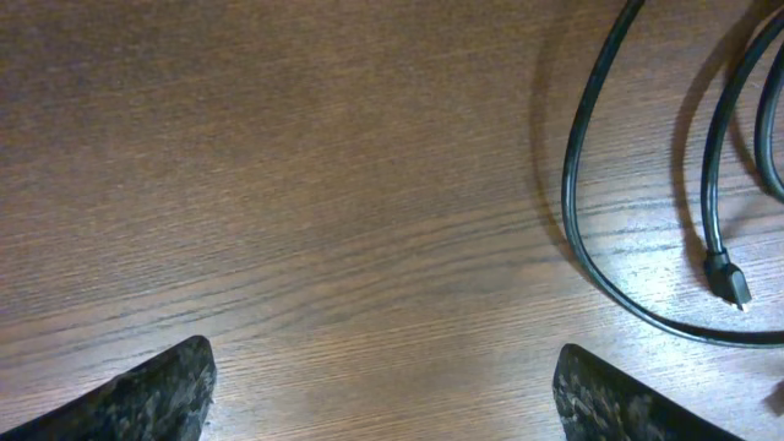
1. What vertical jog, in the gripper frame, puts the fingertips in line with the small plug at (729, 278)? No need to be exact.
In gripper coordinates, the vertical correction needed to align with the small plug at (729, 278) is 4 centimetres down.
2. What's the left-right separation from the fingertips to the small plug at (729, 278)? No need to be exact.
For the small plug at (729, 278): 16 centimetres to the right.
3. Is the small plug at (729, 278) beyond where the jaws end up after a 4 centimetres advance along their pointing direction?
Yes.
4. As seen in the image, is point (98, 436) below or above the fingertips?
In the image, point (98, 436) is below the fingertips.
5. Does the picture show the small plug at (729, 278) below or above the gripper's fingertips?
In the picture, the small plug at (729, 278) is above the gripper's fingertips.
